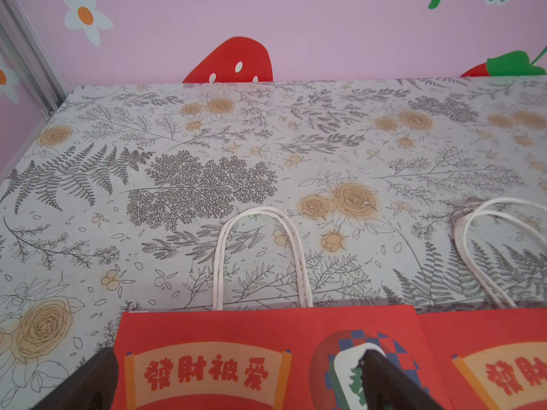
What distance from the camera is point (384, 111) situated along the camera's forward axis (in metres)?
0.345

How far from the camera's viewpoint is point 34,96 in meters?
0.334

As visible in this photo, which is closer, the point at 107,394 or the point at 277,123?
the point at 107,394

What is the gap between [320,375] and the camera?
0.149 meters

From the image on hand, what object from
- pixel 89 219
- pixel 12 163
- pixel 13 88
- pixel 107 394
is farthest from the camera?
pixel 13 88

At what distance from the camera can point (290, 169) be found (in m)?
0.267

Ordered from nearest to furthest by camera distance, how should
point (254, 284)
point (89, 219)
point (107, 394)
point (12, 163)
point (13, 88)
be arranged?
point (107, 394), point (254, 284), point (89, 219), point (12, 163), point (13, 88)

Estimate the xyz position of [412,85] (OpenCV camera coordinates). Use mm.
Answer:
(197, -160, 390)

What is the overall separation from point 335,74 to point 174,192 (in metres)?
0.310

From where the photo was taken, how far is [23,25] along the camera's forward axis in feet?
0.946

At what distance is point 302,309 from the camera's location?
0.558 ft

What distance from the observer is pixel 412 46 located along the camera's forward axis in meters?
0.393

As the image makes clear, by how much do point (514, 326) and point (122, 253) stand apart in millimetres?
286

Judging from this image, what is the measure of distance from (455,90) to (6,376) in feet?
1.835

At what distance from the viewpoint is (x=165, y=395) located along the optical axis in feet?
0.441

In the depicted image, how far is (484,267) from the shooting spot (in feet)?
0.694

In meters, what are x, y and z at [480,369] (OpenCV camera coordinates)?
(0.125, 0.094, 0.160)

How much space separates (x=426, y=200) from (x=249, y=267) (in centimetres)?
18.1

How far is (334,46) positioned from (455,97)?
0.586 feet

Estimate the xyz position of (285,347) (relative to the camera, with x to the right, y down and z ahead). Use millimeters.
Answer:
(7, 87, 157)

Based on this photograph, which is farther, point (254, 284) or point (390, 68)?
point (390, 68)

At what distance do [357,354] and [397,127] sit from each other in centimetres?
26.1
